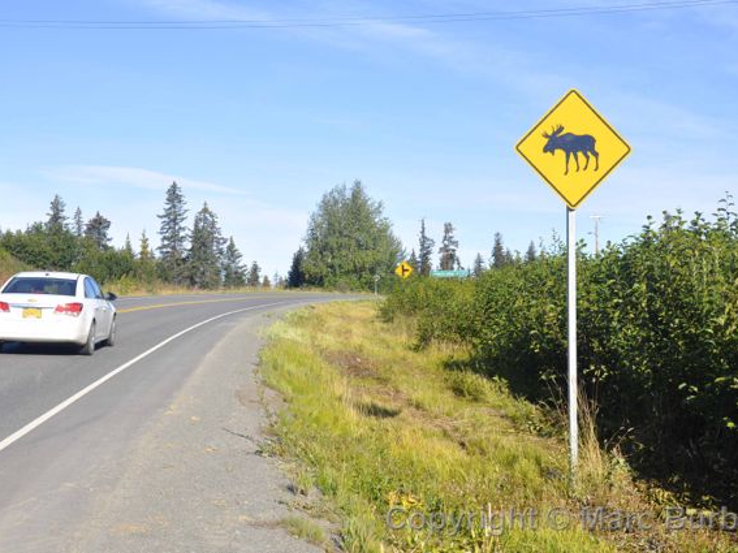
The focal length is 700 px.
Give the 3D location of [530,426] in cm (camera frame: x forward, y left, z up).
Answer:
(963, -222, -206)

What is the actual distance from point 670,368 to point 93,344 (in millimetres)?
10710

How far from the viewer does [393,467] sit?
6702 millimetres

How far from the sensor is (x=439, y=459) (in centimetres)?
746

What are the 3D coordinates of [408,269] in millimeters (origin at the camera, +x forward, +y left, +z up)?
(37900, -2112, 349)

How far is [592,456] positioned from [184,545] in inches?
149

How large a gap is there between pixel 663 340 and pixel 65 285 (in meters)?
11.1

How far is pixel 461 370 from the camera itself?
15.1 meters

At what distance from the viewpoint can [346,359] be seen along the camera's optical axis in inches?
677

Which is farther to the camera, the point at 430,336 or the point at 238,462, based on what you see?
the point at 430,336

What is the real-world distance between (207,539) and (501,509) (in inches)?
97.0

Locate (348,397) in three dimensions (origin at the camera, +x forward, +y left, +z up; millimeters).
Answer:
(10923, 324, -1886)

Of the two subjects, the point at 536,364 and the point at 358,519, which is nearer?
the point at 358,519

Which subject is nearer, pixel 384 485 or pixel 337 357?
pixel 384 485

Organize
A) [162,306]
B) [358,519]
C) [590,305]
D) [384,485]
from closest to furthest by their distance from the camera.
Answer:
[358,519] < [384,485] < [590,305] < [162,306]

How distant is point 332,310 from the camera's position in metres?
36.3

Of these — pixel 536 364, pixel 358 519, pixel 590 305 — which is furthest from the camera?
pixel 536 364

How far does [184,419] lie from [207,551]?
161 inches

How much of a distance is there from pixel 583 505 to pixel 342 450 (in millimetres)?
2353

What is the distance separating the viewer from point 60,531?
4619 mm

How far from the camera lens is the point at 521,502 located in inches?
234

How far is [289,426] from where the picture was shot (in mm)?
7897

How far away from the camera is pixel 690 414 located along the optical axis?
790 cm
